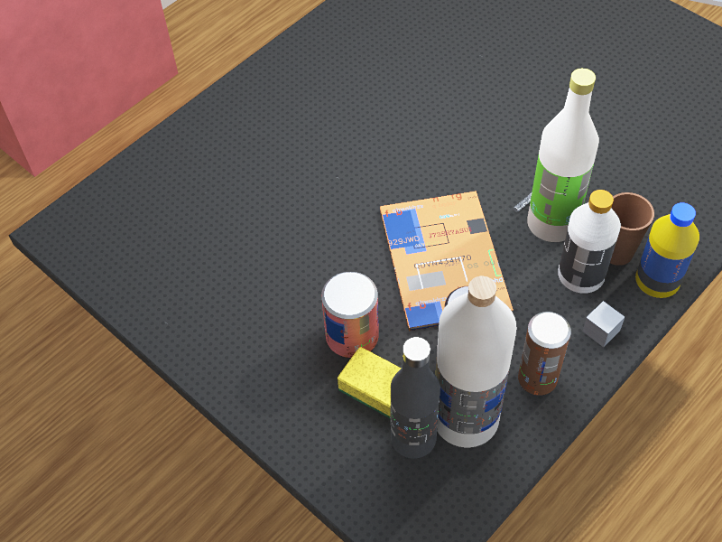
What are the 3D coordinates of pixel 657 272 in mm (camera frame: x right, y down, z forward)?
(408, 2, 1407)

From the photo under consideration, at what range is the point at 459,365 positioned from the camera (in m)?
1.160

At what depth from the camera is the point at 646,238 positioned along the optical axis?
151.0 centimetres

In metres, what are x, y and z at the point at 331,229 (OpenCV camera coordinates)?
(-0.044, -0.062, 1.535)

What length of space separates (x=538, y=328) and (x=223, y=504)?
3.107 feet

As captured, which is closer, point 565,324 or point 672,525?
point 565,324

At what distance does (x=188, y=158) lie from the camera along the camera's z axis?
1.622 metres

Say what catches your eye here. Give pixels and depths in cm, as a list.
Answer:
- book [439, 253]: 149.4 cm
- can [543, 352]: 127.3 cm

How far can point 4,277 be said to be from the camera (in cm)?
230.6

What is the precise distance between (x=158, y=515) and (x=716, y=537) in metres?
1.064

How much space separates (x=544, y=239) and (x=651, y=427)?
723 mm

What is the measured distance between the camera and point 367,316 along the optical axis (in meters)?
1.332

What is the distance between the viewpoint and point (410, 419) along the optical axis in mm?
1231

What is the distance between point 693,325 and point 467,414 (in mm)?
1103

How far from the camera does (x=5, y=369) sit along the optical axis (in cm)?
217.1

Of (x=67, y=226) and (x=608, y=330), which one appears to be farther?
(x=67, y=226)

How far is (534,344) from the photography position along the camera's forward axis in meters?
1.270

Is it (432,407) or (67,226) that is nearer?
(432,407)
